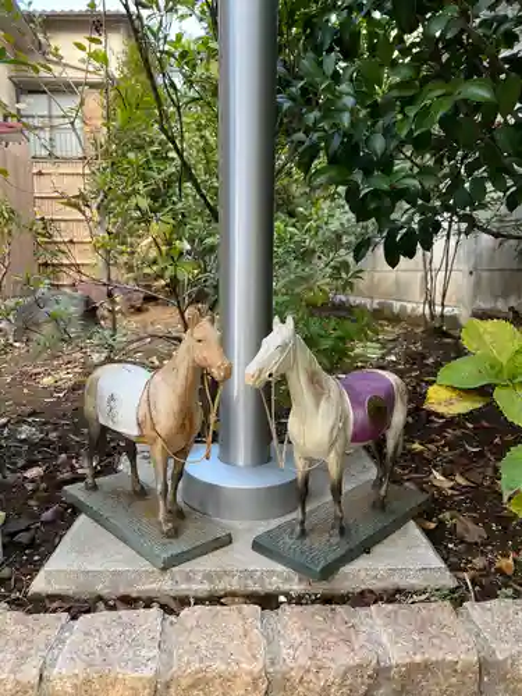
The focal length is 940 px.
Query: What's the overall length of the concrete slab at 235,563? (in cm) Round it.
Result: It comes to about 48 cm.
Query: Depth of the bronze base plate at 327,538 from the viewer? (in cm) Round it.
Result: It's about 115 cm away.
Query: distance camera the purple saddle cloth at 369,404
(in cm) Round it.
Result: About 113 cm from the camera.
